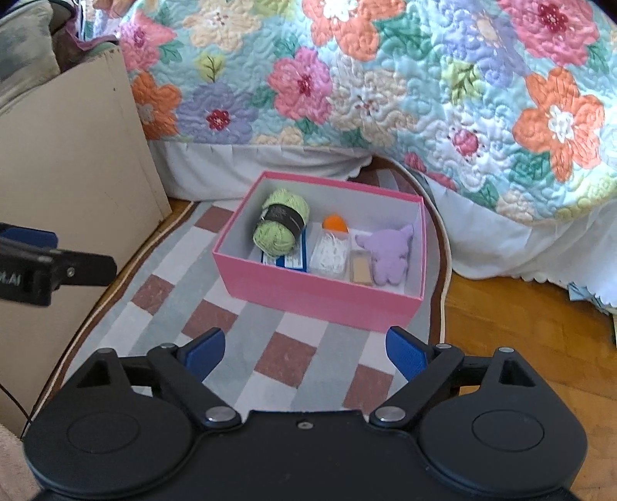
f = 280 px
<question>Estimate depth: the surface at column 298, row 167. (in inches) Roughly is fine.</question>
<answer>~22 inches</answer>
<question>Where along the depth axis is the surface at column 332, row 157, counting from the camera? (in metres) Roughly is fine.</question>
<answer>~0.54 metres</answer>
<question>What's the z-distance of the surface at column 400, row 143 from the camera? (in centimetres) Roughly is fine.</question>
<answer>~40 centimetres</answer>
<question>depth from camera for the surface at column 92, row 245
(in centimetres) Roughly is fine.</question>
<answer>~39 centimetres</answer>
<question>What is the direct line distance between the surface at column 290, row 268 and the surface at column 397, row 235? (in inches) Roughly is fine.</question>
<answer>~7 inches</answer>
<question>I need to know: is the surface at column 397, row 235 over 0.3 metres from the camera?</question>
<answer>Yep</answer>
